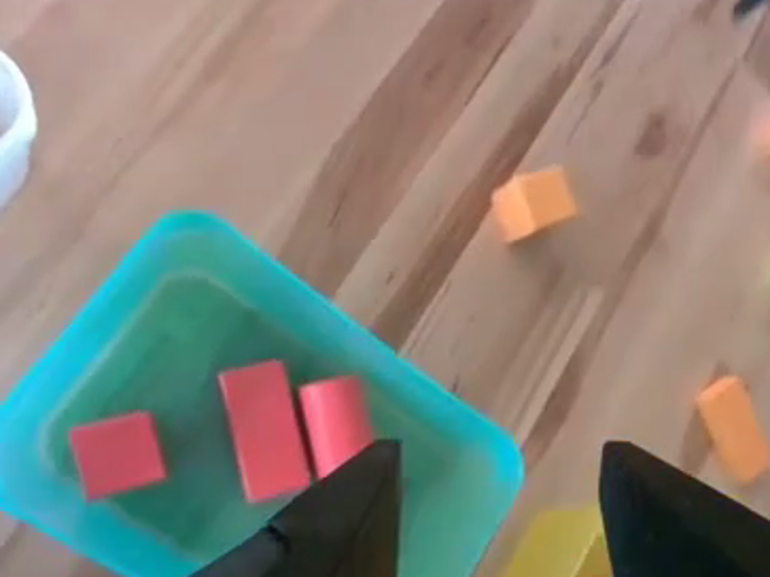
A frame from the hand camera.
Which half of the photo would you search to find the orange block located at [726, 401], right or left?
Right.

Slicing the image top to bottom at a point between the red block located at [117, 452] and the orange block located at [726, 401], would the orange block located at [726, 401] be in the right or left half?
Right.

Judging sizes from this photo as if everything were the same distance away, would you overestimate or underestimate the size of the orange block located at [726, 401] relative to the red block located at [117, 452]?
Underestimate.

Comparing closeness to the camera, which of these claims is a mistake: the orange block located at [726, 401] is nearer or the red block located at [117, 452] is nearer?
The orange block is nearer.

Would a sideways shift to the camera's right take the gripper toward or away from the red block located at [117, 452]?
Away from.

